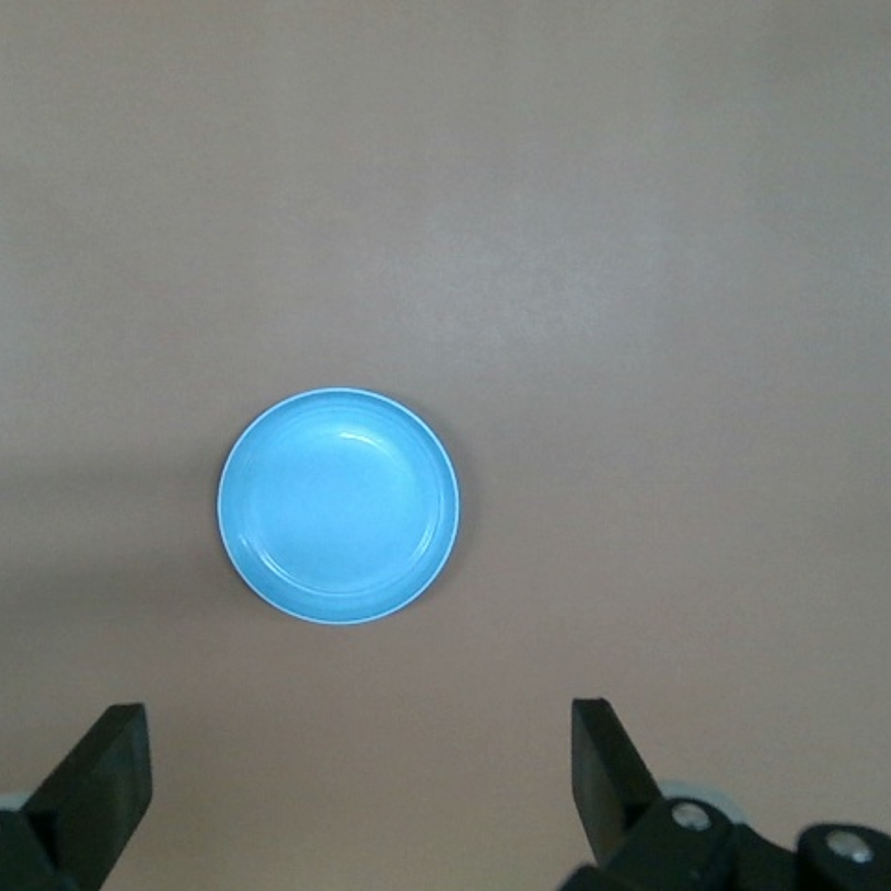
Determine whether the blue plate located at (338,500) is within 20 cm of the end-effector fingertips.
No
